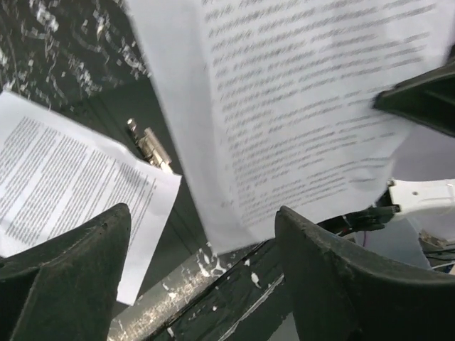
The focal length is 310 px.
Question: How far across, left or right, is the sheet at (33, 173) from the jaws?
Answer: My estimate is 23.7 cm to the left.

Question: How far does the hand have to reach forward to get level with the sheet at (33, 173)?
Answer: Approximately 18.7 cm.

